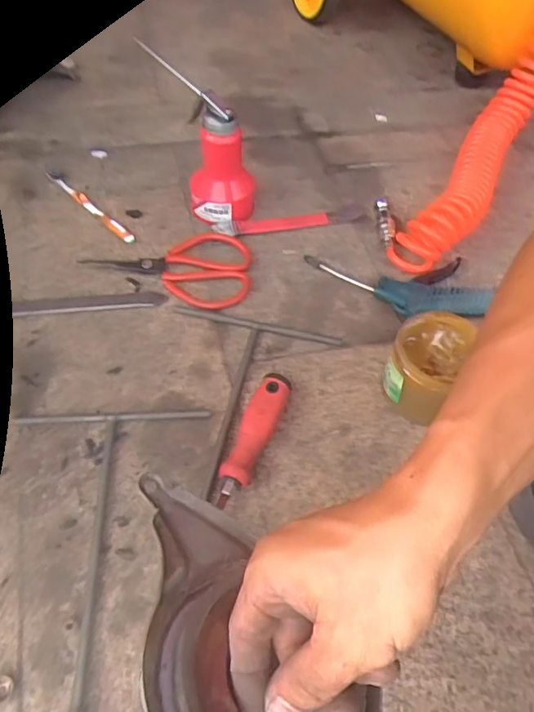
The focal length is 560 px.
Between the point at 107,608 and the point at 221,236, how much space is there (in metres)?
0.40

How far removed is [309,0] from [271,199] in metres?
0.42

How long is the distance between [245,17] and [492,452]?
0.93 metres

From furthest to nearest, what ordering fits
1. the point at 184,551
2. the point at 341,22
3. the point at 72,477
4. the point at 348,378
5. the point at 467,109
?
the point at 341,22 > the point at 467,109 > the point at 348,378 > the point at 72,477 > the point at 184,551

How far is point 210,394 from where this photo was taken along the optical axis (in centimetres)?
54.1

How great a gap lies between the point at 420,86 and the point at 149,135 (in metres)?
0.43

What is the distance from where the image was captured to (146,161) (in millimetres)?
732

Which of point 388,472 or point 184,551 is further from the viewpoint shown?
point 388,472

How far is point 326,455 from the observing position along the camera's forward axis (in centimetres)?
51.2

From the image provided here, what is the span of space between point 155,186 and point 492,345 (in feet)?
1.81

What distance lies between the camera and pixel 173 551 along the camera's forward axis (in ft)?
0.99

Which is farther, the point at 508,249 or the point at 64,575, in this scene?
the point at 508,249

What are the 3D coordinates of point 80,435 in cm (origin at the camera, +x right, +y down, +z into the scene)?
(-17.0, 7.2, 50.6)

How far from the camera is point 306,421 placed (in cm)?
53.0

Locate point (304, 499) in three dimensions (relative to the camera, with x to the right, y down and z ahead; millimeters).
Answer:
(33, 125, 487)

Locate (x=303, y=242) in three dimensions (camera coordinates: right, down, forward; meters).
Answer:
(0.044, -0.137, 0.667)

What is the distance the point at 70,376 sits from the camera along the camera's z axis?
543 mm

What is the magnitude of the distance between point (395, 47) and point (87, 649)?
0.95 m

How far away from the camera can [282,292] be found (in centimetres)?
62.1

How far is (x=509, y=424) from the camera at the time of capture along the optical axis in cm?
24.7

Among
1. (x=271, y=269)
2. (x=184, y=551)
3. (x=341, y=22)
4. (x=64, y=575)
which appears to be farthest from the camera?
(x=341, y=22)

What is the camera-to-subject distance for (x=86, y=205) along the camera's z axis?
67.0 cm

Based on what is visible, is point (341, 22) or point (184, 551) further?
point (341, 22)
